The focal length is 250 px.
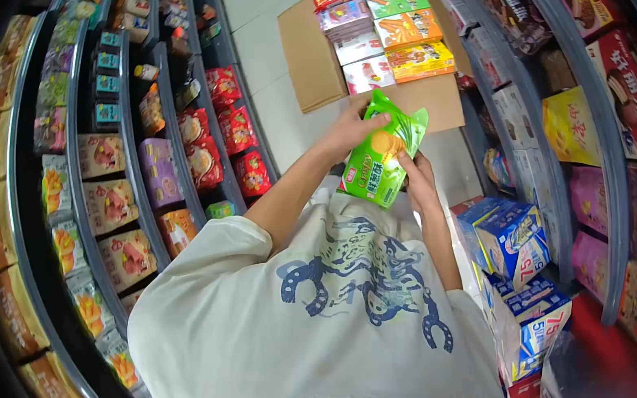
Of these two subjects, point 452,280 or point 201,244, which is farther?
point 452,280

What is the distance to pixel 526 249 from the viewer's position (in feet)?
2.147

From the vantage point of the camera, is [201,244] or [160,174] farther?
[160,174]

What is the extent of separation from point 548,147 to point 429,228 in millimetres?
508

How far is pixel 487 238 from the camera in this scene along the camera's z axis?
0.749 m

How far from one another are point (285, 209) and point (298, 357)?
0.265m

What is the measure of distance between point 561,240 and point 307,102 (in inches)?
36.57

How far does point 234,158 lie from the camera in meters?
1.464

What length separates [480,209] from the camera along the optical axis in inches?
35.81

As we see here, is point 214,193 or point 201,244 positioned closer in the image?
point 201,244

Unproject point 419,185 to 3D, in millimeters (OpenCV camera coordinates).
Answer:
(166, -22, 389)

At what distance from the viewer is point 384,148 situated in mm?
408

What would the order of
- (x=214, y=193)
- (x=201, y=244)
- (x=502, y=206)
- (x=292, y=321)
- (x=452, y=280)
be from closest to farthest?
(x=292, y=321) → (x=201, y=244) → (x=452, y=280) → (x=502, y=206) → (x=214, y=193)

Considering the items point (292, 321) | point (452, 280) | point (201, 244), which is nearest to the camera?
point (292, 321)

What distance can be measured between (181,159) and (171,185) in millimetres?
125

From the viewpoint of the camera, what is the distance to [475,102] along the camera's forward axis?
1.030 metres

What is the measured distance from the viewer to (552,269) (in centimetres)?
67.8

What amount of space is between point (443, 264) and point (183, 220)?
2.770 feet

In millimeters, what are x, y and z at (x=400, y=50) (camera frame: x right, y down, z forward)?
(202, -387, 544)

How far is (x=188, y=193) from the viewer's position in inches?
35.63

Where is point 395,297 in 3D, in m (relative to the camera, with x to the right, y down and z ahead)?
(0.088, 0.117, 0.270)

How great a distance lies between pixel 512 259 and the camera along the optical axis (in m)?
0.663

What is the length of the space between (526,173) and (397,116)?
0.708 metres
